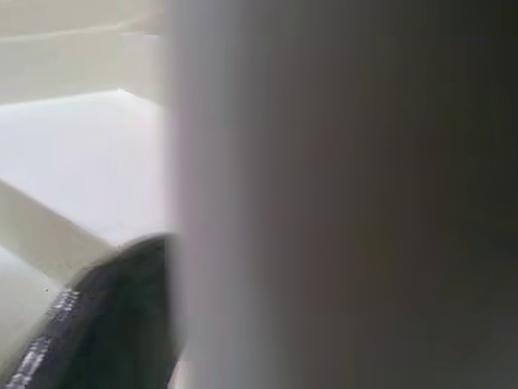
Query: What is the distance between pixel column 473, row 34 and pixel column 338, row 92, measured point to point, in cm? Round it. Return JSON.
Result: {"answer_cm": 1}
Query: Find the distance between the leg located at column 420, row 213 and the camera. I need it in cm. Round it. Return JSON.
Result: {"answer_cm": 5}
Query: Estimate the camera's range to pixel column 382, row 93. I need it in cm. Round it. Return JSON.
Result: {"answer_cm": 5}
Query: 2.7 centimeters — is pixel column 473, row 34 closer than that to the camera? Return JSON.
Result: {"answer": false}
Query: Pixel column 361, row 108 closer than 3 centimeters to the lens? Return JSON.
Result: {"answer": false}
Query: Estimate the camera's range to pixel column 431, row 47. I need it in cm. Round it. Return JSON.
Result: {"answer_cm": 5}
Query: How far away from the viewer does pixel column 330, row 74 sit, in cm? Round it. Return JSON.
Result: {"answer_cm": 5}
